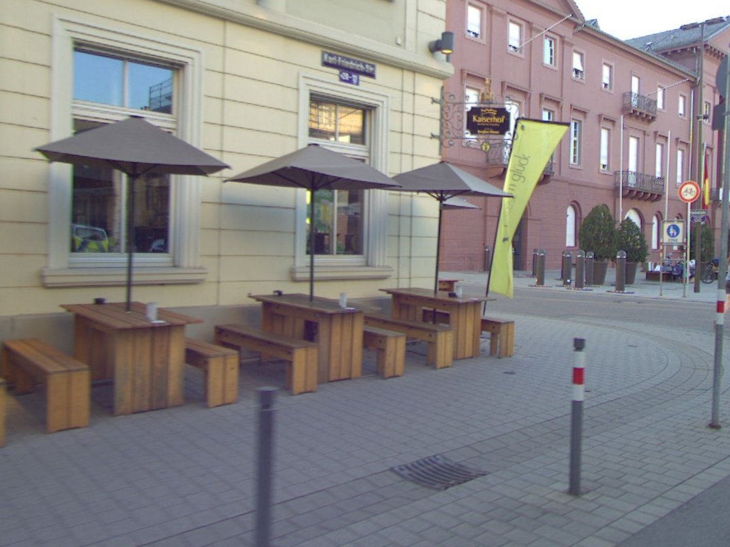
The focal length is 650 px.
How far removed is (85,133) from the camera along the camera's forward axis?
530 centimetres

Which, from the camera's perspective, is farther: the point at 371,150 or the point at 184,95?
the point at 371,150

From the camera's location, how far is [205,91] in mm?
7456

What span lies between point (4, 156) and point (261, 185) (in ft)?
9.20

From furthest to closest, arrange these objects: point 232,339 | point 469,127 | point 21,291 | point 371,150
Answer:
point 469,127
point 371,150
point 232,339
point 21,291

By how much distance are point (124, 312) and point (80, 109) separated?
7.50ft

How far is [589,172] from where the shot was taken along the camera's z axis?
39.4 m

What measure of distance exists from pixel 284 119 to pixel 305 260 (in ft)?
5.92

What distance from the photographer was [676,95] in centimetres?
4673

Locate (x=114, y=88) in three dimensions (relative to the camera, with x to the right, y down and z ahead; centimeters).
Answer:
(-269, -192, 701)

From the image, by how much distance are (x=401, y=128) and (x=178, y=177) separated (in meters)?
3.49

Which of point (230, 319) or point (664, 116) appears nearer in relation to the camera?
point (230, 319)

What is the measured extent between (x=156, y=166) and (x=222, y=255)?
73.4 inches

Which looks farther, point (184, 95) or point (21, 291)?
point (184, 95)

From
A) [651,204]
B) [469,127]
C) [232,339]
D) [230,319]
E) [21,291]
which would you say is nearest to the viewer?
[21,291]

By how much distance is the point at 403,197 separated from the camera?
31.4ft

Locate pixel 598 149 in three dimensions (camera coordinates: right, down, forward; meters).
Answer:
(14.60, -7.48, 39.94)

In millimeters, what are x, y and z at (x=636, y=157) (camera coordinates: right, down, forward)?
(18627, -7677, 43691)

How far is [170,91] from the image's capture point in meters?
7.42

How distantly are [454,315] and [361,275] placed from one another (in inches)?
61.7

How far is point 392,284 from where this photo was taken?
9.50m

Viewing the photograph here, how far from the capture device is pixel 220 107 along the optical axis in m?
7.60

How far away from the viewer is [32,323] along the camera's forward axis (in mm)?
6372
